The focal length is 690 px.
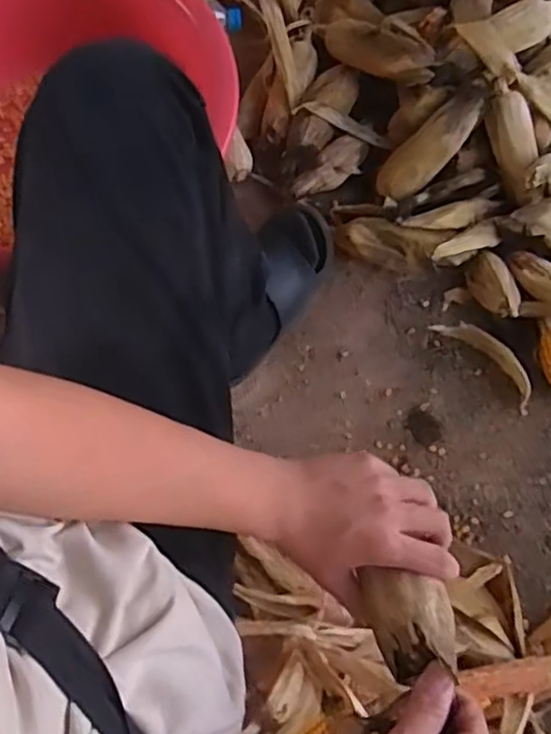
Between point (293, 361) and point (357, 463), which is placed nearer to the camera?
point (357, 463)

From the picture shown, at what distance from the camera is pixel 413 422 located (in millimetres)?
994

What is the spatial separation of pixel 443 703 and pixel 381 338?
0.656 metres

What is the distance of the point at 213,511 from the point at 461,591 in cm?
48.2

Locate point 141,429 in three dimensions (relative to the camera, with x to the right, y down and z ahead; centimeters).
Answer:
(-8.1, 3.7, 41.6)

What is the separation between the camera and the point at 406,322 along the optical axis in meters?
1.031

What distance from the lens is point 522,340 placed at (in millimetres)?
1003

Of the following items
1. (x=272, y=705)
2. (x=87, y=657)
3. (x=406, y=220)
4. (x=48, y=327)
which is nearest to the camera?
(x=87, y=657)

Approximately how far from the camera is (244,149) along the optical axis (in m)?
1.026

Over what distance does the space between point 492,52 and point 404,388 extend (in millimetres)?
517

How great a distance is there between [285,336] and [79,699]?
710mm

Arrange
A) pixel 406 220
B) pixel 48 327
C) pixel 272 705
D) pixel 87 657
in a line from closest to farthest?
pixel 87 657
pixel 48 327
pixel 272 705
pixel 406 220

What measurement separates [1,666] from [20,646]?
30 mm

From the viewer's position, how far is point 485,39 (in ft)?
3.270

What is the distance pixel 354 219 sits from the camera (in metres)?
1.020

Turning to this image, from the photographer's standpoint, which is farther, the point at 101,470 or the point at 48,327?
the point at 48,327

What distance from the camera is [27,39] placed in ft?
3.417

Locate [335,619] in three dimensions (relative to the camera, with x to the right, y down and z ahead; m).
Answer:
(0.069, 0.290, 0.815)

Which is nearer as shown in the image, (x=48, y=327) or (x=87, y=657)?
(x=87, y=657)

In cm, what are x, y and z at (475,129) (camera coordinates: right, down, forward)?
(30.2, -36.0, 102.3)

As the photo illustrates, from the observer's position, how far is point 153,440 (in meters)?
0.421

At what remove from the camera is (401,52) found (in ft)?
3.309

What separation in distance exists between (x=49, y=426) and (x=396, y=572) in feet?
0.830
